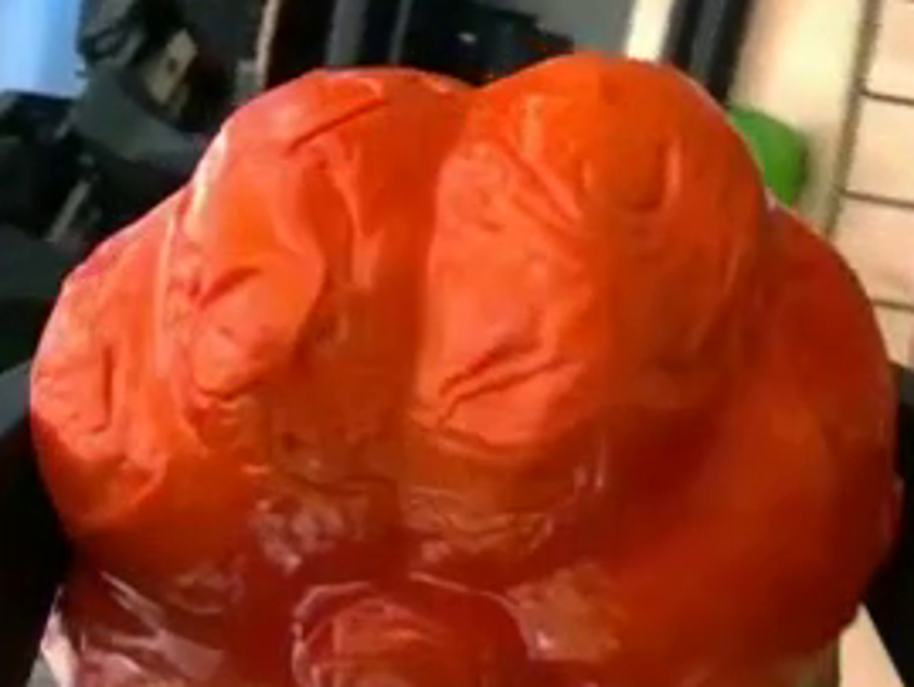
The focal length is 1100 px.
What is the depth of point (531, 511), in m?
0.076
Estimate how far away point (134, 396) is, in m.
0.084
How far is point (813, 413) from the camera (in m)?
0.080
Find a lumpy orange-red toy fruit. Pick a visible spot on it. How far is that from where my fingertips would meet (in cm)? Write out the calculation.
Where the fingertips would meet: at (440, 394), depth ~ 10.9 cm
Lumpy orange-red toy fruit: at (467, 406), depth ~ 7.6 cm
Forward = object depth - fingertip depth = 7.6 - 10.9 = -3.3 cm
Right of the fingertips ~ -0.1 cm
Down from the fingertips ~ -0.5 cm
Distance = sqrt(forward**2 + right**2 + down**2) = sqrt((-3.3)**2 + (-0.1)**2 + (-0.5)**2) = 3.3 cm
